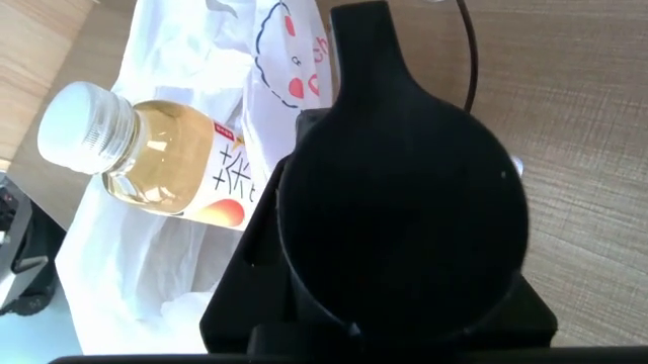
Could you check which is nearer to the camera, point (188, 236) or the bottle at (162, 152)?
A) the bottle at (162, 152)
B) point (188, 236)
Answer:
A) the bottle at (162, 152)
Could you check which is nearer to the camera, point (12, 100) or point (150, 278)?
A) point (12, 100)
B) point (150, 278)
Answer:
B) point (150, 278)
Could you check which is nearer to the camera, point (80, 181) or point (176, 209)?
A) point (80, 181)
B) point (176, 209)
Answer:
B) point (176, 209)
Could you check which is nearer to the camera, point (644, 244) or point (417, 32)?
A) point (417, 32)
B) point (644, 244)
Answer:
B) point (644, 244)
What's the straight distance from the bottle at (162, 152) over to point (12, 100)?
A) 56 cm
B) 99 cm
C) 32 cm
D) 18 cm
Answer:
A) 56 cm
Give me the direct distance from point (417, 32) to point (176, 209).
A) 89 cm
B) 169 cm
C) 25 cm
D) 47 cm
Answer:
C) 25 cm
